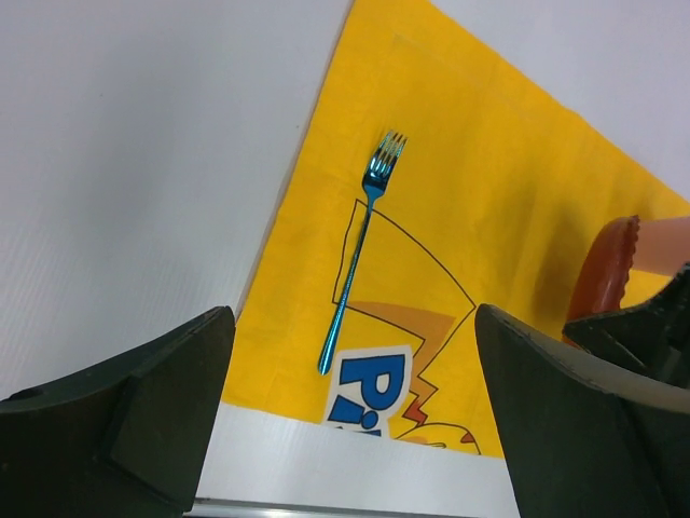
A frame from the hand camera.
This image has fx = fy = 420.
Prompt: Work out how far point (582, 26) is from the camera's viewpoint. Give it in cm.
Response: About 47.0 cm

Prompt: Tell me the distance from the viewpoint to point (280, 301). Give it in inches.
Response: About 13.4 in

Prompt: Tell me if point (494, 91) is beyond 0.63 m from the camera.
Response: No

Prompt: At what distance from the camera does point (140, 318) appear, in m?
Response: About 0.299 m

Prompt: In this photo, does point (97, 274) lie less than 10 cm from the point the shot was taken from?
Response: No

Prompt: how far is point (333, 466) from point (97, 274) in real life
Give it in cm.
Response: About 25.0 cm

